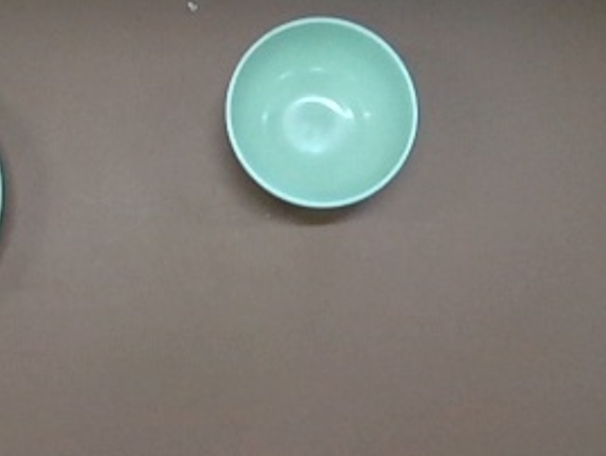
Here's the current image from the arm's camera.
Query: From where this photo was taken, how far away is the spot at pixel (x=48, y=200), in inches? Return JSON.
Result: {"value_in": 25.6}
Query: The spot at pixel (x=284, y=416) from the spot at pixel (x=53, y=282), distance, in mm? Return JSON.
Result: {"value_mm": 201}
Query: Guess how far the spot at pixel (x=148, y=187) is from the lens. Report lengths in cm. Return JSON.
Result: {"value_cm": 66.2}
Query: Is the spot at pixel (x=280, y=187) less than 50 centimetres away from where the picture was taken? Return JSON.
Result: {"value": false}
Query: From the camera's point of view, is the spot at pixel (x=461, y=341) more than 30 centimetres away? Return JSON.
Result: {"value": true}
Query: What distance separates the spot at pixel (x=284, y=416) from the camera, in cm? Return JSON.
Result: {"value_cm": 65.7}
